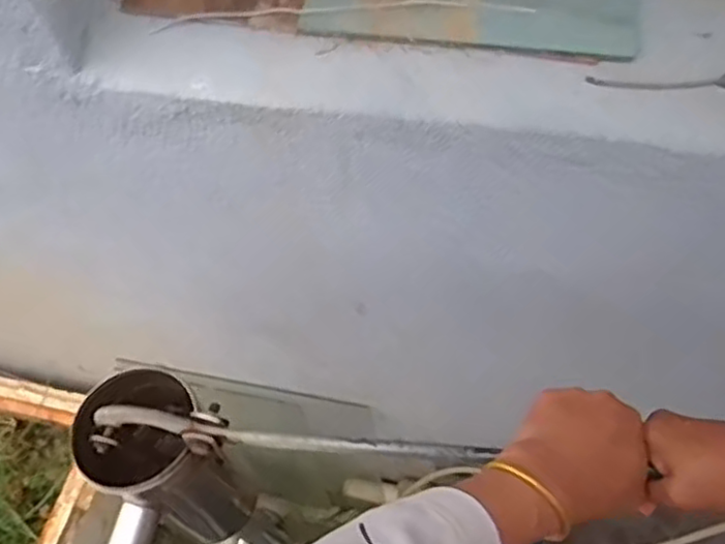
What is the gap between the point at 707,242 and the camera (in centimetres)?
47.9

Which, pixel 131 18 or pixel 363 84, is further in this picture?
pixel 131 18

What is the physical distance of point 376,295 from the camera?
641 millimetres

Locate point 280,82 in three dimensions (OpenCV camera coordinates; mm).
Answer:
(-54, -125, 463)

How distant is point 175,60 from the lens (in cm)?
48.5

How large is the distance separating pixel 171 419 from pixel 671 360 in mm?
421

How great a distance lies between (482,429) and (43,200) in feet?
1.682

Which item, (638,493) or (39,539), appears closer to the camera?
(638,493)

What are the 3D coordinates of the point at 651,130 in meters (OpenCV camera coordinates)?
(0.172, -0.084, 0.408)

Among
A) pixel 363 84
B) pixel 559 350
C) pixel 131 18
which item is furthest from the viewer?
pixel 559 350

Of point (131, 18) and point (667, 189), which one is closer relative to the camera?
point (667, 189)

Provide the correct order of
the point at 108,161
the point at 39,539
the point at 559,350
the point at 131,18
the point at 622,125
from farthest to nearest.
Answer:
the point at 39,539 > the point at 559,350 > the point at 108,161 > the point at 131,18 > the point at 622,125

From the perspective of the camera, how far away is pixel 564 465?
1.366 feet

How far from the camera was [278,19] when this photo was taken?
0.486 meters

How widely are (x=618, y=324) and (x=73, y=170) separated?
18.79 inches

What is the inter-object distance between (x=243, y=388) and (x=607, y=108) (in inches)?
24.80

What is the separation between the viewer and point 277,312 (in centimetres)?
73.5

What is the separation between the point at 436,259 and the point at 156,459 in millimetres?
271

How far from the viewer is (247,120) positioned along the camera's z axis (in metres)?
0.479

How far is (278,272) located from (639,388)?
14.02 inches

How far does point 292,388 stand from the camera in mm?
885

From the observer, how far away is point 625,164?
421 mm

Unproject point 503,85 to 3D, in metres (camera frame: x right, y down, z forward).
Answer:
(0.089, -0.119, 0.439)
